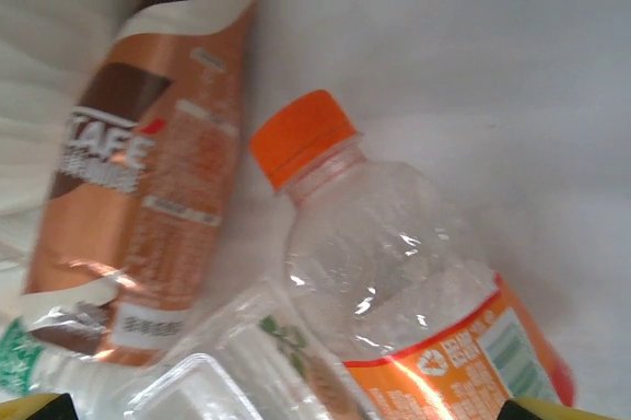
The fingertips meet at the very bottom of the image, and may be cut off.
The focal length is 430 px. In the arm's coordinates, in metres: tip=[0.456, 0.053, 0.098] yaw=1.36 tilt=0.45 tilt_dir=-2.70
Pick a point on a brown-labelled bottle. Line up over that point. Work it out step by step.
Brown-labelled bottle: pixel (150, 185)
Spot straight below the gripper: (340, 326)
Gap right in the picture ≈ -0.047 m
Gap up in the picture ≈ 0.051 m
Picture right, in the arm's axes = (cos(yaw), sin(yaw)) = (cos(1.36), sin(1.36)) = (0.209, 0.978)
Picture up, in the arm's axes = (-sin(yaw), cos(yaw)) = (-0.978, 0.209)
Move = gap right * picture right + gap up * picture up = -0.047 * (0.209, 0.978) + 0.051 * (-0.978, 0.209) = (-0.060, -0.035) m
New position = tip + move = (0.456, 0.053) + (-0.060, -0.035) = (0.396, 0.018) m
Length of the move = sqrt((-0.060)^2 + (-0.035)^2) = 0.069 m
Lined up before the move (within 0.02 m)? 0.069 >= 0.02, so no
